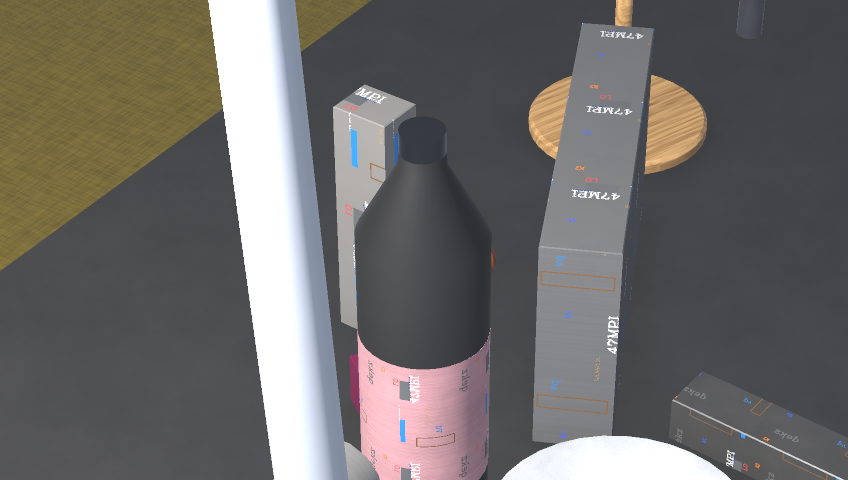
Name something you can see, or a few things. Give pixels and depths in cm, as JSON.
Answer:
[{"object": "box", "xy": [592, 235], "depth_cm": 142.3}]

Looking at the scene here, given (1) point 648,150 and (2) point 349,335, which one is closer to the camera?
(2) point 349,335

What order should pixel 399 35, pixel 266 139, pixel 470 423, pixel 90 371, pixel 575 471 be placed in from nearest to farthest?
1. pixel 266 139
2. pixel 470 423
3. pixel 575 471
4. pixel 90 371
5. pixel 399 35

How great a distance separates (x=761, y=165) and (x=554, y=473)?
449 millimetres

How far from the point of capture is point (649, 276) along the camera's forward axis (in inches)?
66.02

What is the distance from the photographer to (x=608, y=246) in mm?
1412

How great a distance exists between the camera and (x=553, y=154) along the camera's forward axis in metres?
1.807

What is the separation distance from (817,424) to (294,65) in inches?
21.67

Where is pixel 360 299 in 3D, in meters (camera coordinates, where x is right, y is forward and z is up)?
(-0.041, 1.344, -0.038)

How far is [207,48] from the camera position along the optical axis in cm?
315.8

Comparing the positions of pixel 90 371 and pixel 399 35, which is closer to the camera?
pixel 90 371

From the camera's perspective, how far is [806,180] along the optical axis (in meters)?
1.785

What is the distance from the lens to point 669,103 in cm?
185.9

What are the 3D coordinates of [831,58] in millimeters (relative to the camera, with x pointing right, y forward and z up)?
(381, 1946, 170)

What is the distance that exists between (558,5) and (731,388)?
2.055 ft

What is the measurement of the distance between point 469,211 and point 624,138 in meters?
0.246

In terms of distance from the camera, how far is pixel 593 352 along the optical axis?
1.459 meters

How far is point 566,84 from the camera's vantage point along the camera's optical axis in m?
1.885
